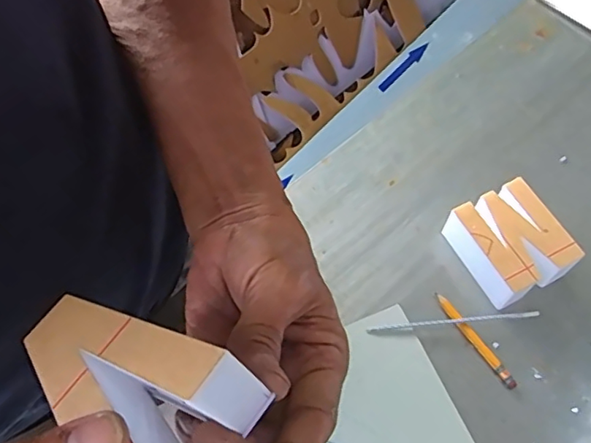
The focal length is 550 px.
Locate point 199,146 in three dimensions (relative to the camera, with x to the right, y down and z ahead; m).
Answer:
(-0.053, -0.042, 0.311)

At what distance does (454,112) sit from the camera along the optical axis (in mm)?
554

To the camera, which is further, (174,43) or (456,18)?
(456,18)

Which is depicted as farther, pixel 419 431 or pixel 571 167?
pixel 571 167

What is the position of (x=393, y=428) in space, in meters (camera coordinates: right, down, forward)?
(0.073, 0.154, 0.411)

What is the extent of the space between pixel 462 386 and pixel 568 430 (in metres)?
0.084

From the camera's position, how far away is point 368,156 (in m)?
0.528

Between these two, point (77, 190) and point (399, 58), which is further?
point (399, 58)

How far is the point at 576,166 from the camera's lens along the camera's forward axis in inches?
20.49

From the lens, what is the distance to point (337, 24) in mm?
1418

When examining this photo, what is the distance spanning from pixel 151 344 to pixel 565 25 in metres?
0.599

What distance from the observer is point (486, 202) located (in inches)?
17.92

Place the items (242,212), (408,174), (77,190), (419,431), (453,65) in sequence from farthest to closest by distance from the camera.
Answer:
(453,65) → (408,174) → (419,431) → (242,212) → (77,190)

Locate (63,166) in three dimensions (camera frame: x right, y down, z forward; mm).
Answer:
(-107, -26, 261)

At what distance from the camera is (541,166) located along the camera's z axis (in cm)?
52.1

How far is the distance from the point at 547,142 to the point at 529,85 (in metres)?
0.072

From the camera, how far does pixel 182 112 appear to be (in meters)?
0.316

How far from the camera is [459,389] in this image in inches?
16.71

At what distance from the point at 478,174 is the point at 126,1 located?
1.114 ft

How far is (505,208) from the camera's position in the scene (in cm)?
45.3

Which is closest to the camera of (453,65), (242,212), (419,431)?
(242,212)

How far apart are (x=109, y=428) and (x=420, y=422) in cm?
29.7

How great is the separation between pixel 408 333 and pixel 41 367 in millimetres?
303
